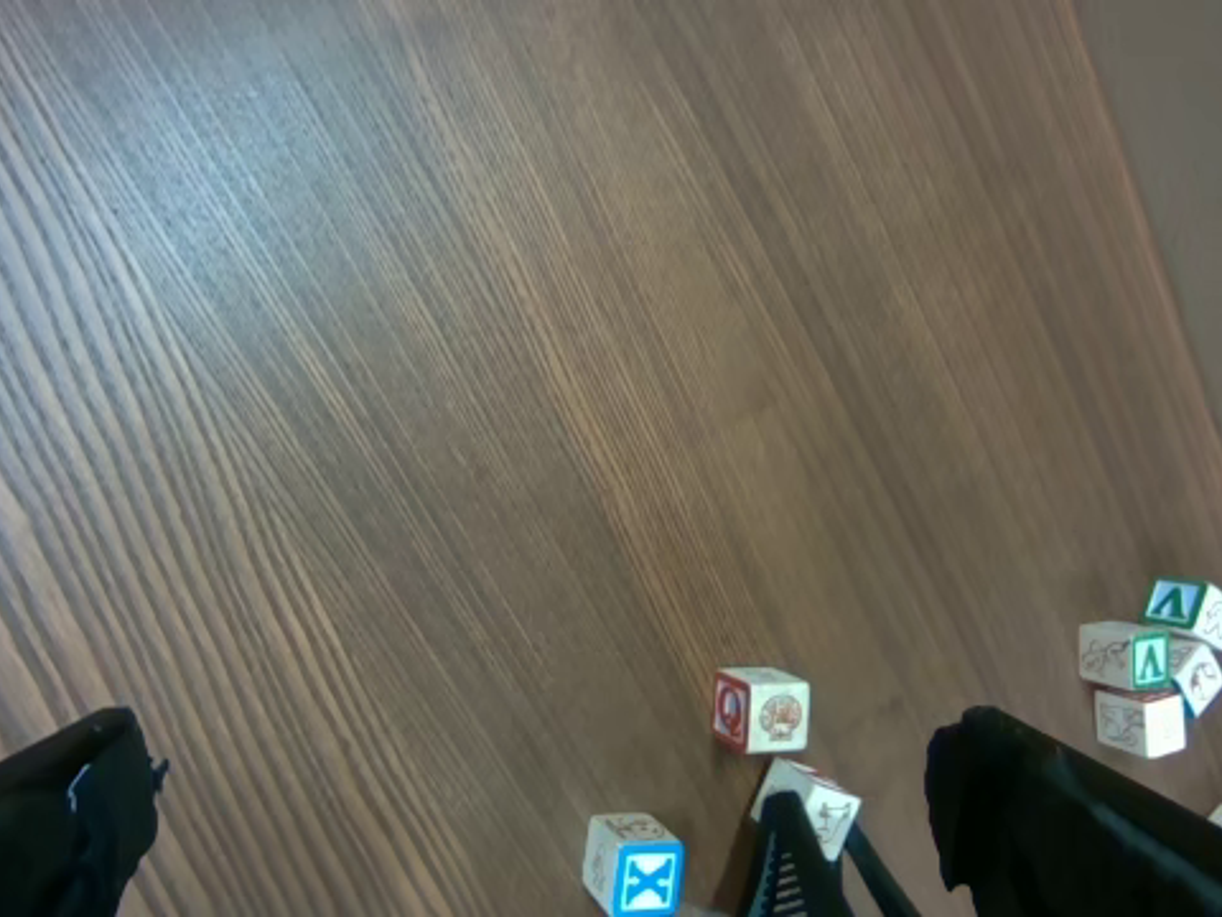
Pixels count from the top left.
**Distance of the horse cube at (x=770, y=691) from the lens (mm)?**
About 352mm

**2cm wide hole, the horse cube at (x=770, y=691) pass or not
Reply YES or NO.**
NO

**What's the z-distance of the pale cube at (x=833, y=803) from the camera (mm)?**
About 357mm

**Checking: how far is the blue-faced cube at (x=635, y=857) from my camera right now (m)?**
About 0.328m

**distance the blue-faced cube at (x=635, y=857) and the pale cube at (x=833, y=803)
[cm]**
About 9.4cm

